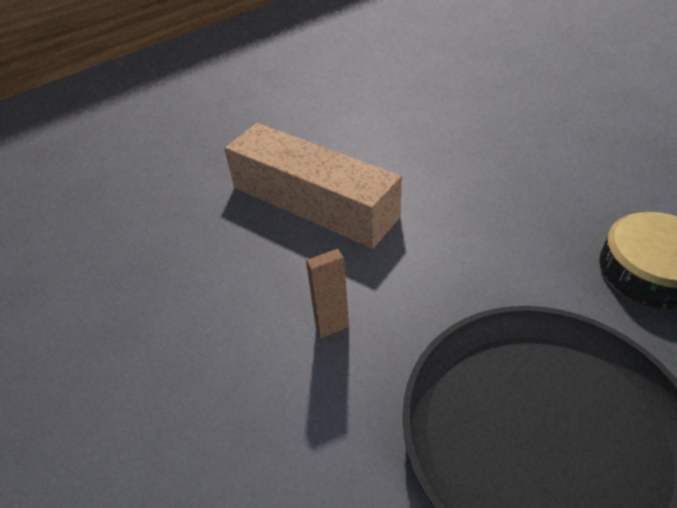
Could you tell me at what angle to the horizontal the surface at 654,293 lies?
roughly 90 deg
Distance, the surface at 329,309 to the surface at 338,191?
roughly 0.12 m
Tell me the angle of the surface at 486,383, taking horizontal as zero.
roughly 0 deg
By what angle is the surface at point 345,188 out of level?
roughly 0 deg
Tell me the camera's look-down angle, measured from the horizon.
roughly 46 deg
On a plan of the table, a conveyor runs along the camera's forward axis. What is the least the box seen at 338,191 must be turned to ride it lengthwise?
roughly 52 deg
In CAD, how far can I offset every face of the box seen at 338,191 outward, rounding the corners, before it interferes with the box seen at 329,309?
roughly 0.08 m
